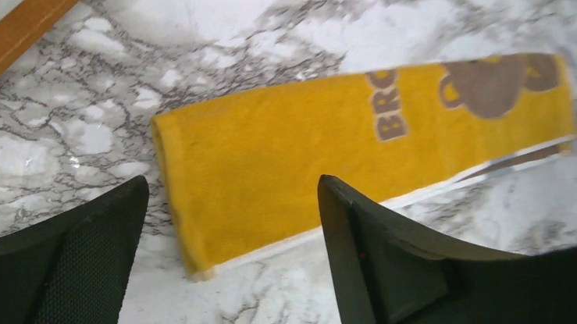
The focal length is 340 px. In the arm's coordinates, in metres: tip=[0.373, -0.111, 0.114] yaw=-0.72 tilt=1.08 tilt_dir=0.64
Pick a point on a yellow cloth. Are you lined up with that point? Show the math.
Yellow cloth: pixel (391, 129)
Going straight down, the gripper lands at: (188, 187)
Error right in the picture ≈ 0.191 m
Error up in the picture ≈ 0.056 m
Picture right, in the arm's axes = (cos(yaw), sin(yaw)) = (cos(-0.72), sin(-0.72)) = (0.752, -0.659)
Picture up, in the arm's axes = (-sin(yaw), cos(yaw)) = (0.659, 0.752)
Move = error right × picture right + error up × picture up = 0.191 × (0.752, -0.659) + 0.056 × (0.659, 0.752) = (0.181, -0.084) m
New position = tip + move = (0.373, -0.111) + (0.181, -0.084) = (0.554, -0.195) m
Distance to move = √(0.181² + (-0.084)²) = 0.200 m
Lined up (within 0.02 m)? 0.200 ≥ 0.02, so no
